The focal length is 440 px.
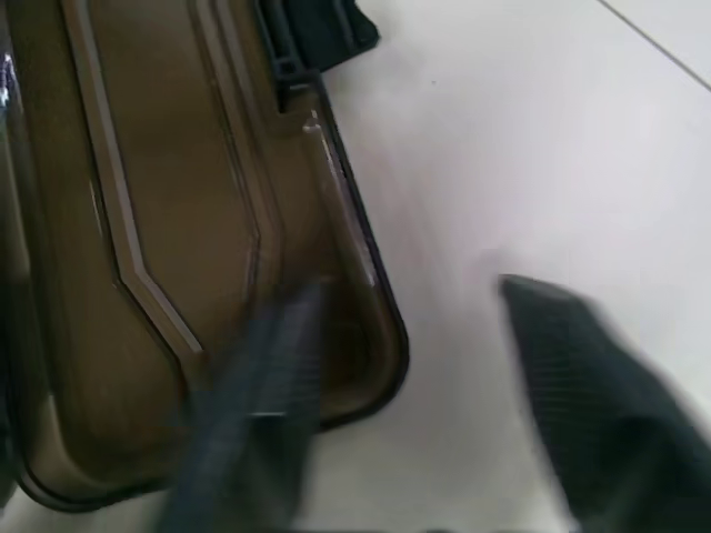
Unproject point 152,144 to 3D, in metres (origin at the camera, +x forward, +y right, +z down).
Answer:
(0.114, -0.054, -0.032)

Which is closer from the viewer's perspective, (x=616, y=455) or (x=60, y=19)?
(x=616, y=455)

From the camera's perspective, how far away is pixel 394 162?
12.4cm

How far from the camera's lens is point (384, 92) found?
0.424ft

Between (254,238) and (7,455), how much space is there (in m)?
0.072

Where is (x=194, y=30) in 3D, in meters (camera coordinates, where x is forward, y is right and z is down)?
(0.122, -0.046, -0.067)

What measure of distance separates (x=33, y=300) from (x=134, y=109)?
55 mm

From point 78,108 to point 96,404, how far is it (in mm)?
78

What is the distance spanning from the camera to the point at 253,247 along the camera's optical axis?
4.28 inches

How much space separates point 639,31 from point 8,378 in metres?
0.212

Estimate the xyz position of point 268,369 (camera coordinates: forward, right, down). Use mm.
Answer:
(67, -13, 16)

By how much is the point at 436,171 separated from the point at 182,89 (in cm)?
7.4

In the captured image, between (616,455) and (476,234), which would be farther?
(476,234)

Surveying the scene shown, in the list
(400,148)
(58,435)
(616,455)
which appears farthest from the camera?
(400,148)

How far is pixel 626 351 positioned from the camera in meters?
0.069

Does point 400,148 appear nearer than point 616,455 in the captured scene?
No

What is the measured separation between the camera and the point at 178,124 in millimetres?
115

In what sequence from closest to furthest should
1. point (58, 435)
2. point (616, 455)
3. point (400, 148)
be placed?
1. point (616, 455)
2. point (58, 435)
3. point (400, 148)

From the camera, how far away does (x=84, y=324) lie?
0.336 ft

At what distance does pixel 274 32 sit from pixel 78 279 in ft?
0.264

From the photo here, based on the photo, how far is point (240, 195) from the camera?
11.2 centimetres

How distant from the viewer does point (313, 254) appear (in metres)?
0.108

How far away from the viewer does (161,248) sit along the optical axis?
109 mm
